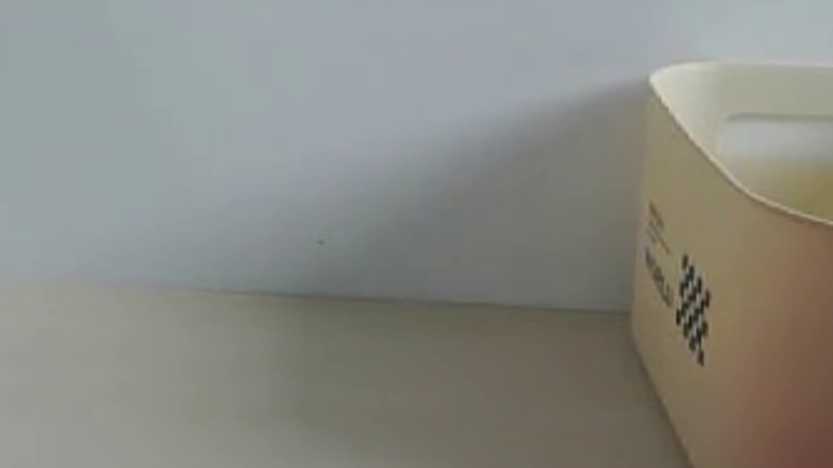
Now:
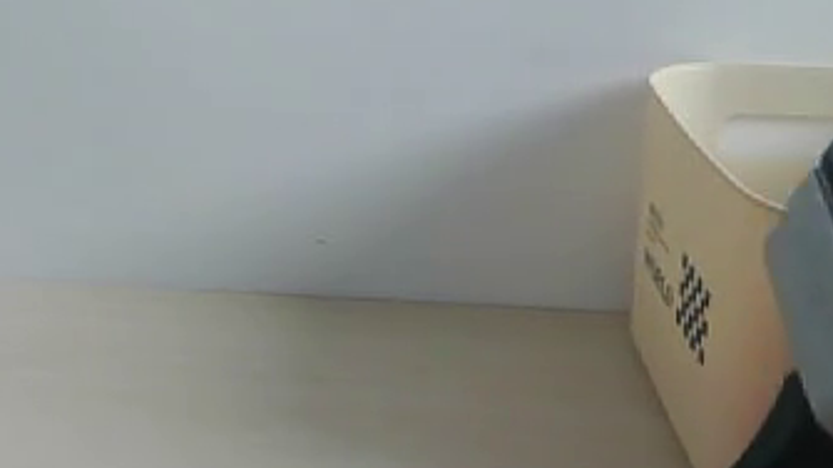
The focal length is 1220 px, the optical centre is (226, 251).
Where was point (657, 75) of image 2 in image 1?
[658, 75]
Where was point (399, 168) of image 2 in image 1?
[398, 167]
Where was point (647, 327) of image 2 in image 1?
[647, 327]
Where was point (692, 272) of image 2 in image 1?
[692, 272]
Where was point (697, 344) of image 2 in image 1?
[697, 345]
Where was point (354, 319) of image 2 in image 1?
[353, 320]
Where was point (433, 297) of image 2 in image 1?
[433, 297]
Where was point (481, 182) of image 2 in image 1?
[480, 182]
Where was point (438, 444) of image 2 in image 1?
[437, 444]
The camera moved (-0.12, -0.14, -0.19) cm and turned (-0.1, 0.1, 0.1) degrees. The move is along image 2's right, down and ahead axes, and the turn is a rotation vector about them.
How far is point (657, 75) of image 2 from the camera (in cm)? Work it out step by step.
Match in image 1: (658, 75)
Lens distortion: small
With the camera's turn undone = (658, 75) rotated by (0.1, -0.1, -0.1) degrees = (655, 72)
Parallax in y = 72 − 75 = -3 px, too small to triangulate
Estimated depth ≈ 59.2 cm
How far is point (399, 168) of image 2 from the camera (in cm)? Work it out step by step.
Match in image 1: (398, 167)
Lens distortion: small
With the camera's turn undone = (398, 167) rotated by (0.1, -0.1, -0.1) degrees = (396, 165)
Parallax in x = 396 − 399 = -3 px, too small to triangulate
Estimated depth ≈ 64.4 cm
